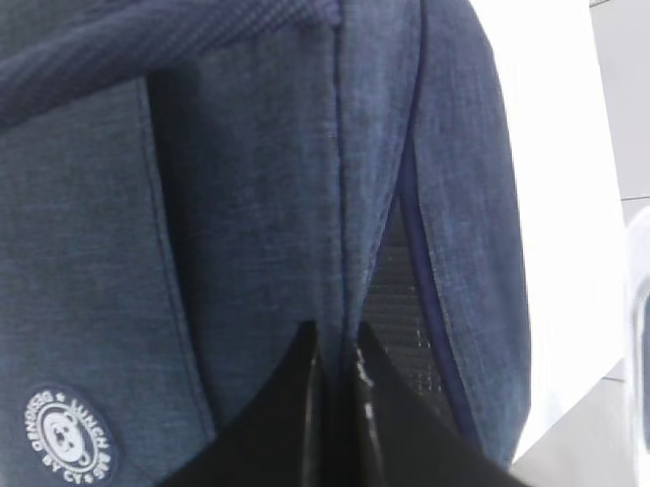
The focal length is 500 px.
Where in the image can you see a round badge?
[67, 435]

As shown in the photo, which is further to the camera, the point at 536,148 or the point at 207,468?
the point at 536,148

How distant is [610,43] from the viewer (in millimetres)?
804

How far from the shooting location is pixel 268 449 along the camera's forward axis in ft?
0.22

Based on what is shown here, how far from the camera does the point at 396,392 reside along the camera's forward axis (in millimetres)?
85

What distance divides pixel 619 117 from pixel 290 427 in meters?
0.92

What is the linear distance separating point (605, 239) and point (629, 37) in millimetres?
341

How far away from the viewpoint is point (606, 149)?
0.72 metres

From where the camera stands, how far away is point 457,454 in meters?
0.07

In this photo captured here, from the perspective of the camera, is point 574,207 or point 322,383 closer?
point 322,383

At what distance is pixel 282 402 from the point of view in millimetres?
82

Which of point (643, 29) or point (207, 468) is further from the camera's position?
point (643, 29)

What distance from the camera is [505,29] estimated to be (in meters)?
0.56

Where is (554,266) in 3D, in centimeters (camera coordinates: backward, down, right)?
(-60.8, 4.8, 27.7)

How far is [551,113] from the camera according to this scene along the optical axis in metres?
0.62

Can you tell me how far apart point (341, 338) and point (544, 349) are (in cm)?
55.7

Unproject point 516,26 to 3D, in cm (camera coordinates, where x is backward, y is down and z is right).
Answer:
(-58.0, -23.1, 22.0)
